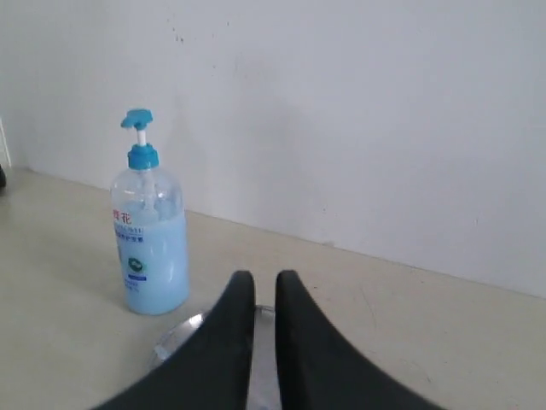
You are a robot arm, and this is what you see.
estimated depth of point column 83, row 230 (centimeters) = 78.3
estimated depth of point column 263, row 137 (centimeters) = 69.7
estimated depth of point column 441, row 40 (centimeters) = 53.2
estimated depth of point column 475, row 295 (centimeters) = 61.3
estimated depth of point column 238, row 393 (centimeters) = 6.3
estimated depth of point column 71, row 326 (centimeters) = 55.0
